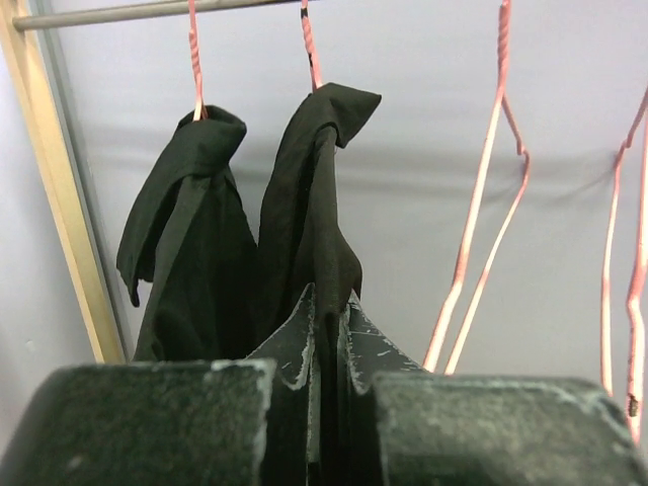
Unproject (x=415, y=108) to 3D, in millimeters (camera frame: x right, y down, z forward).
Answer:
(95, -148, 433)

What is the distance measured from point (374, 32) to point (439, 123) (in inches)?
4.68

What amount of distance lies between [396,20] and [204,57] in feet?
0.730

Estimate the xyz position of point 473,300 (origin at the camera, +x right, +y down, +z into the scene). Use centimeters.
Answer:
(17.6, 6.9, 48.1)

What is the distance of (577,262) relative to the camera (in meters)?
0.450

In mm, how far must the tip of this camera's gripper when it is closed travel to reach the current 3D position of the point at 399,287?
361

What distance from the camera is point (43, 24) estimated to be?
12.87 inches

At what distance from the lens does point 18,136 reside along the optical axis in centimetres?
46.5

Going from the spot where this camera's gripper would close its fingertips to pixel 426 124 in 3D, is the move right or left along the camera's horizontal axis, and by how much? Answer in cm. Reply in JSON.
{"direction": "right", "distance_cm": 10.7}

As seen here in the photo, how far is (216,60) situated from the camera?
0.457 m

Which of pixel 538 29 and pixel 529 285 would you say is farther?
pixel 529 285

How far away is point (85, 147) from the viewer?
524mm

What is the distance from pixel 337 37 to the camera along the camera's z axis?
1.400 feet

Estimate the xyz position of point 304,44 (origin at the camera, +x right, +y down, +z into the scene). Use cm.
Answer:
(-2.8, -22.1, 43.5)

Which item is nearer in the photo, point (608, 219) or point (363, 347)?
point (363, 347)

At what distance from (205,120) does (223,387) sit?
23.3cm

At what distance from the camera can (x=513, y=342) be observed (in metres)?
0.492

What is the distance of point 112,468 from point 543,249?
0.499m

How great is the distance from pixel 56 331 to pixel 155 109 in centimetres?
32.3

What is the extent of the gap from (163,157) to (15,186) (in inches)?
14.19

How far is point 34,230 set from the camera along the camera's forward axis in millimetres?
492

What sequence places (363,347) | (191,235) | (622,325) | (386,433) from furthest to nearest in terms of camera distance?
(622,325) → (191,235) → (363,347) → (386,433)

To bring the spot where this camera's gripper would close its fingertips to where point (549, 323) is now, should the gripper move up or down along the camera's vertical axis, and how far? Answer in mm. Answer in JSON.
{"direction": "down", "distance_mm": 78}

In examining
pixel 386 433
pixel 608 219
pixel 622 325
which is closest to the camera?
pixel 386 433

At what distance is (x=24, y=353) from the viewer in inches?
19.11

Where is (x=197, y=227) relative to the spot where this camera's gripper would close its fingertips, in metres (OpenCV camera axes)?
(-0.072, -0.028, 0.065)
